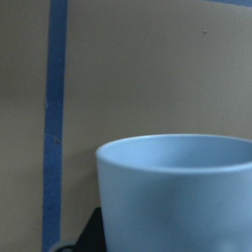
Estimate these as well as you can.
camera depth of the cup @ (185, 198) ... 0.096 m
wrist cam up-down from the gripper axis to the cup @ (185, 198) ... Up 0.036 m
